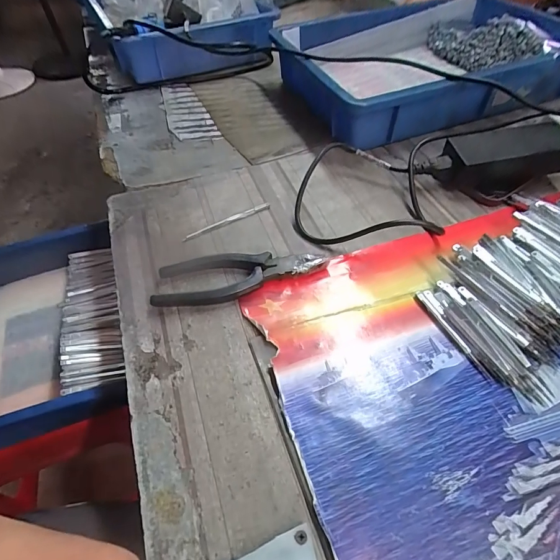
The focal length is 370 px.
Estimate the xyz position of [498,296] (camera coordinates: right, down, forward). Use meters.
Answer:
(0.191, 0.014, 0.318)

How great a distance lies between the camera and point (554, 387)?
0.291 metres

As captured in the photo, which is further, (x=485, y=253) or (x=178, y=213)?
(x=178, y=213)

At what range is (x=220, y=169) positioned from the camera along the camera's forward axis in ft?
1.555

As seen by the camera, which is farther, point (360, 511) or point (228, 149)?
point (228, 149)

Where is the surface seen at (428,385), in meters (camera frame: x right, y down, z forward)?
(0.119, 0.085, 0.293)

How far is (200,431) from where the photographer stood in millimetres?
273

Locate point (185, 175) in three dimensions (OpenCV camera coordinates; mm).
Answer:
(-117, -131, 456)

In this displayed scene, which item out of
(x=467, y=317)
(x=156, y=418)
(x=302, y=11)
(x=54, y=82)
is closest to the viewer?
(x=156, y=418)

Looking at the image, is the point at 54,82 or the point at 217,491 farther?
the point at 54,82

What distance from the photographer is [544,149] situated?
0.407 metres

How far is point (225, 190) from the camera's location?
0.440 metres

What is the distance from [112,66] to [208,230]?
456 mm

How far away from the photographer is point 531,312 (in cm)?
30.5

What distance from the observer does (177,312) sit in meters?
0.337

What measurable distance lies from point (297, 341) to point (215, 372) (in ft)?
0.241

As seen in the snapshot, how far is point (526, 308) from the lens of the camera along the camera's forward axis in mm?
306

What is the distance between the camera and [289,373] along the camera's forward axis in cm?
29.7

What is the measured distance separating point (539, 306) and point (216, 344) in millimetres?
272

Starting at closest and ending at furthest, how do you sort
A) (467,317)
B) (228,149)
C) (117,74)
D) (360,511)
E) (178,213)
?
(360,511)
(467,317)
(178,213)
(228,149)
(117,74)

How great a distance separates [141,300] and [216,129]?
12.00 inches

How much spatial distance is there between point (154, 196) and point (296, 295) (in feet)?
0.722
